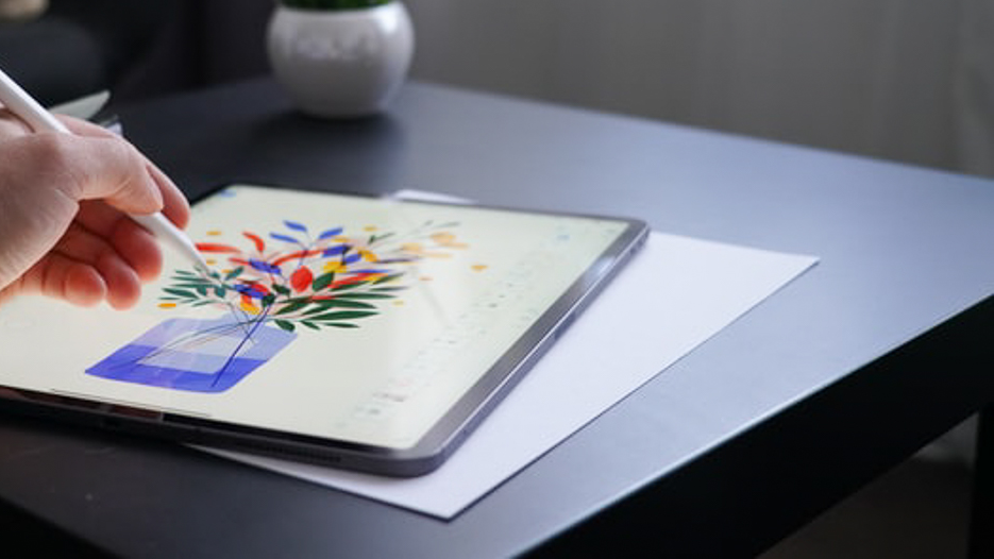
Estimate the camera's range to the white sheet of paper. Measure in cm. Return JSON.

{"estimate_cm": 75.5}

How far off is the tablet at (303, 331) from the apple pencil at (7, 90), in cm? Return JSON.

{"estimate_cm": 14.0}

